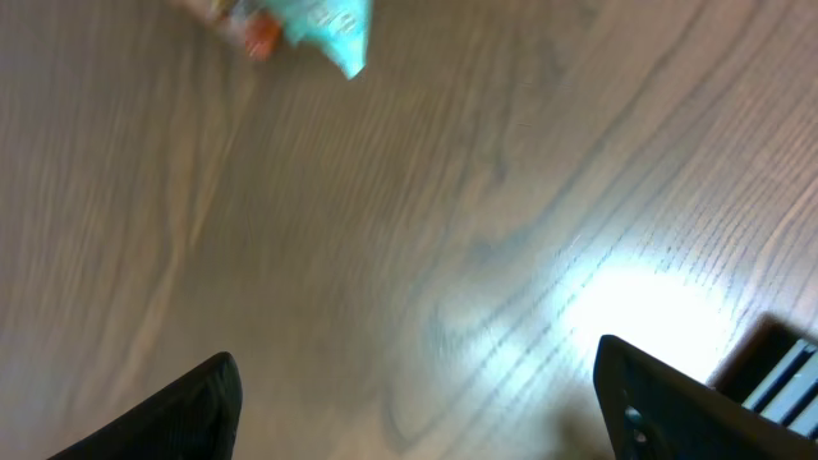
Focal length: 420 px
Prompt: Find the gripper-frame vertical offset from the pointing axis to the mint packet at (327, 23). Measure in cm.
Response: Up by 8.0 centimetres.

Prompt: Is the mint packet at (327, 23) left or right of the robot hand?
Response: Left.

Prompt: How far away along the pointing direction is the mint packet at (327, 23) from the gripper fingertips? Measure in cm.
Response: 19.1 centimetres.

